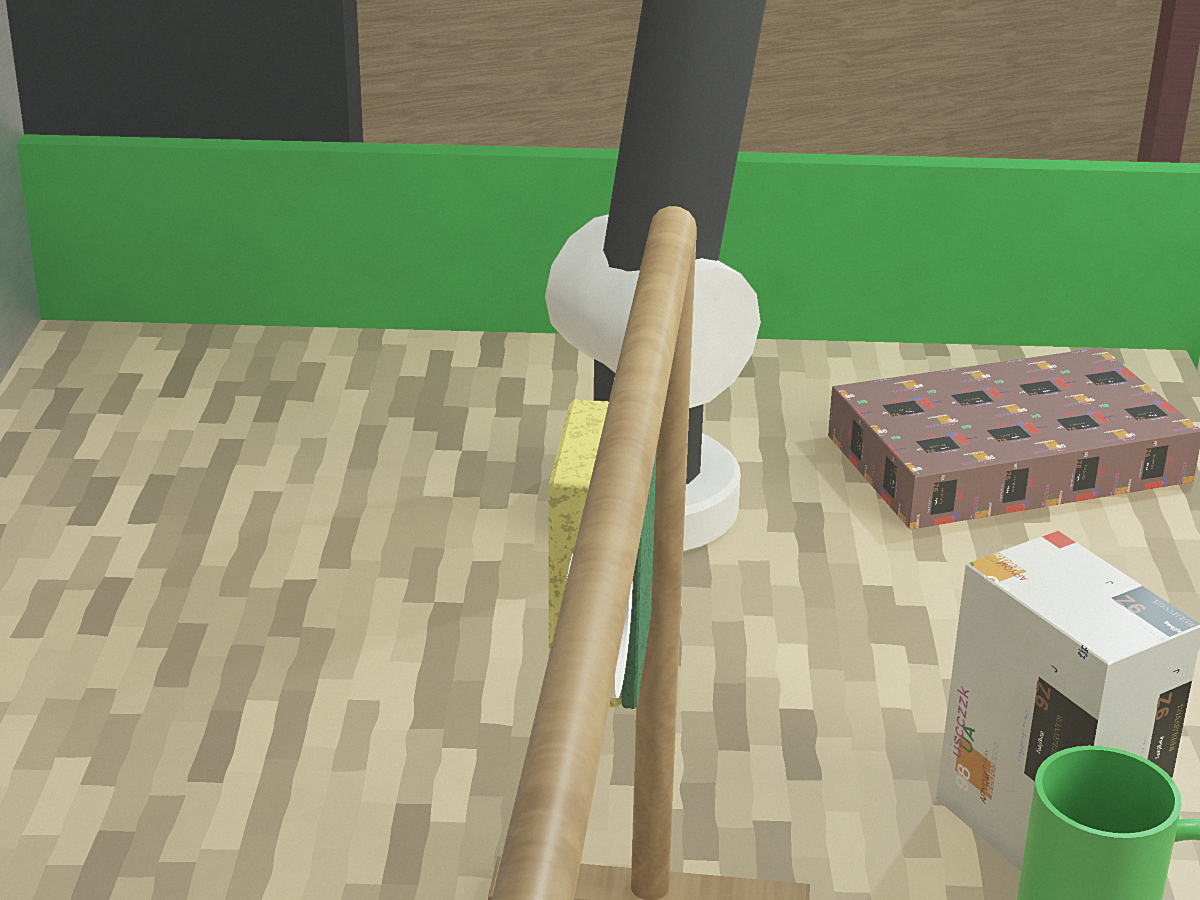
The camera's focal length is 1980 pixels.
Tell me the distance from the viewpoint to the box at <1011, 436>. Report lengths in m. about 1.34 m
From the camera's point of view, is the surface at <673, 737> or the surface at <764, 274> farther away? the surface at <764, 274>
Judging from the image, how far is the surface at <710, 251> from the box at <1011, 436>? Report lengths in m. about 0.27 m
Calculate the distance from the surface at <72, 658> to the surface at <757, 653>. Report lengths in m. about 0.41 m
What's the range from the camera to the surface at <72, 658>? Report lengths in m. about 1.18 m
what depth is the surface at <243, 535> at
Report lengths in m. about 1.30 m
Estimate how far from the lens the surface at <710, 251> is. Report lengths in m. about 1.22 m
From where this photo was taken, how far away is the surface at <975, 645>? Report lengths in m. about 1.01 m
